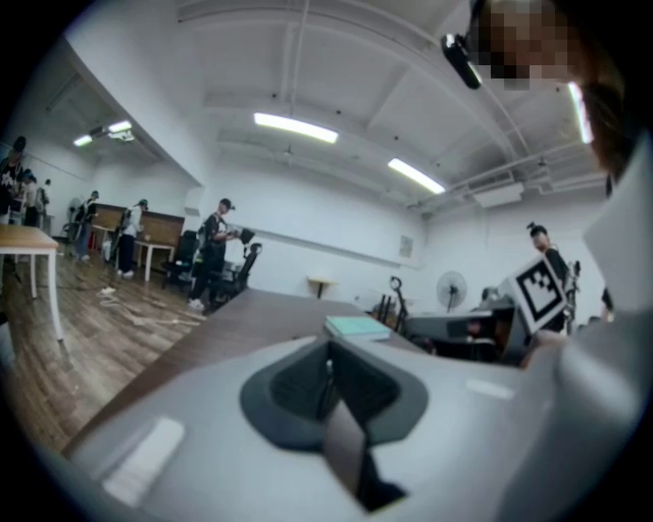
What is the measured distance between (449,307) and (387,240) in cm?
208.9

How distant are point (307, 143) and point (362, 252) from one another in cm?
259.5

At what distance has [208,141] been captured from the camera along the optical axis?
199.3 cm

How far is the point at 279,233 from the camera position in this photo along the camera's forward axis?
3076mm

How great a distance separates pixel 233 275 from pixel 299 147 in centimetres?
270.6

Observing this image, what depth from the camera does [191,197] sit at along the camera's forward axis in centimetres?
237.9

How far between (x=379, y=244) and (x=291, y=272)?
2.15 m

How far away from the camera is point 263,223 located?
3.00m

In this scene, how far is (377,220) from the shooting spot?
3.58 m

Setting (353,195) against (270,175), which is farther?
(353,195)

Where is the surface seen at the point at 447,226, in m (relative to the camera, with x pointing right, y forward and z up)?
(3.076, 3.333, 0.866)

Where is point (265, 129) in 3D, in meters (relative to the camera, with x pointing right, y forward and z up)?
(-1.157, 2.255, 2.448)

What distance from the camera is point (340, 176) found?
325.0cm

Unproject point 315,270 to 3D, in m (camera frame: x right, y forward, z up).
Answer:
(-0.255, 3.289, -0.222)

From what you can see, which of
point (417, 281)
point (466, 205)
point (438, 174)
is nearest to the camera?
point (438, 174)

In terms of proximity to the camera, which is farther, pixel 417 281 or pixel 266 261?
pixel 417 281

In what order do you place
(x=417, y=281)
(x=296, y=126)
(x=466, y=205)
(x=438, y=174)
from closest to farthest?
(x=296, y=126) → (x=438, y=174) → (x=466, y=205) → (x=417, y=281)

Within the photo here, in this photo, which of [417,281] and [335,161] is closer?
[335,161]

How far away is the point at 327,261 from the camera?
3344mm

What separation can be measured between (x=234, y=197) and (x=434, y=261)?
4.96 m

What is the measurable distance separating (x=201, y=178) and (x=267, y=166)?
1.40 metres

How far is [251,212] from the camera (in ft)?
9.60

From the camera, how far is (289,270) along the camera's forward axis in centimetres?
316.9
